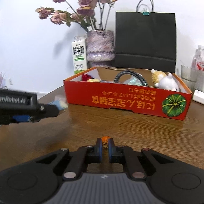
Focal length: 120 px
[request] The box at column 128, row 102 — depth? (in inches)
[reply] 10.5 in from the camera.
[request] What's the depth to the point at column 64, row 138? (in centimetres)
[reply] It's about 21.1 cm away.
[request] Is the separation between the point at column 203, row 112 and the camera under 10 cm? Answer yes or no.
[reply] no
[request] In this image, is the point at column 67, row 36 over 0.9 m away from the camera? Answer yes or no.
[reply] no
